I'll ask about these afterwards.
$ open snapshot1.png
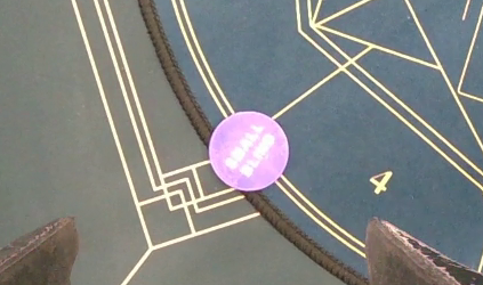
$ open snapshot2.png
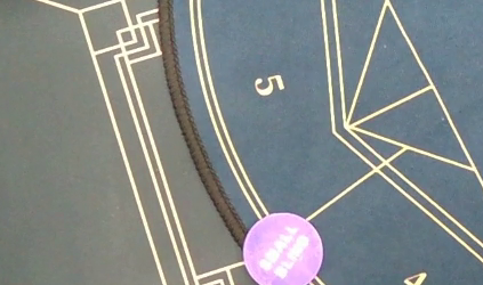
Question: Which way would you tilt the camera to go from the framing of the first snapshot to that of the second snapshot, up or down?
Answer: up

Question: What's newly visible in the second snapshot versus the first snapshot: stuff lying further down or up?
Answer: up

